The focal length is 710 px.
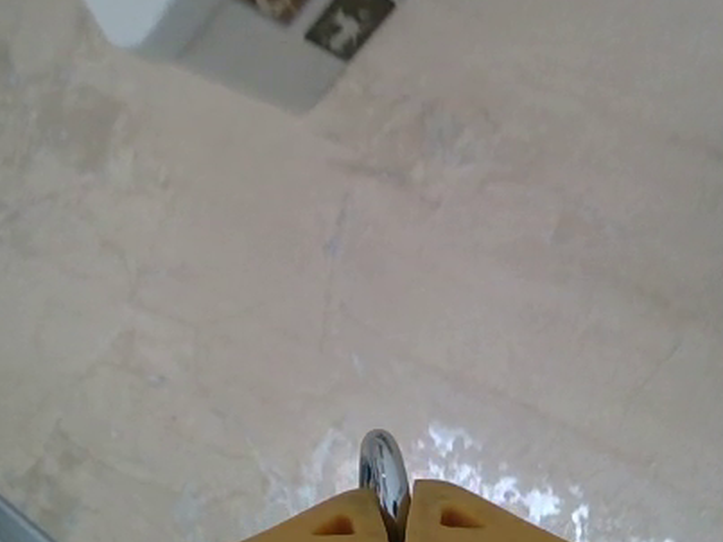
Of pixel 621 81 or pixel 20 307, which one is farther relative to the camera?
pixel 20 307

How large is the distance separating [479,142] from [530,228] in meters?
0.035

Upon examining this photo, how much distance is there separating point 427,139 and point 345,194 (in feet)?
0.129

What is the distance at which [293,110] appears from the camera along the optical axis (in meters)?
0.277

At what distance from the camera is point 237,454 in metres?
0.288

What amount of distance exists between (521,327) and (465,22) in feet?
0.354

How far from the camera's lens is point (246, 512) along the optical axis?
0.928ft

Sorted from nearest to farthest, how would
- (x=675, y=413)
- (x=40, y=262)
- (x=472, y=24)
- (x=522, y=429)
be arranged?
(x=675, y=413)
(x=522, y=429)
(x=472, y=24)
(x=40, y=262)

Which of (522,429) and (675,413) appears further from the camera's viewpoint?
(522,429)

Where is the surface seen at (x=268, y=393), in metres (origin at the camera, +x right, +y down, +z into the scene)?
(-0.037, 0.048, 0.282)

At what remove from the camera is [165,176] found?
326 mm

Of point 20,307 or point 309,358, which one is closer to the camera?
point 309,358

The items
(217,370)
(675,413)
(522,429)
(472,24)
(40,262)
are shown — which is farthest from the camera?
(40,262)

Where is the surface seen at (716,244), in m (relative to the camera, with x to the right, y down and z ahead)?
(0.100, -0.007, 0.194)

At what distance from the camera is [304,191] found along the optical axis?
0.279m

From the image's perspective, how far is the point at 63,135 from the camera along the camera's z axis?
0.373 m

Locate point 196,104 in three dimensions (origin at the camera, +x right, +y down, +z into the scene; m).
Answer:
(-0.073, -0.074, 0.318)

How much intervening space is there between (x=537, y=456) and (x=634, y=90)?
117 millimetres

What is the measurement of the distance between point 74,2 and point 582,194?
29.7cm

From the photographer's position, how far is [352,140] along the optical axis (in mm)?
268

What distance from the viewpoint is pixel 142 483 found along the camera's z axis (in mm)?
319

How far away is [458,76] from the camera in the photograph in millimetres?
244

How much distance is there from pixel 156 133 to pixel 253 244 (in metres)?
0.083
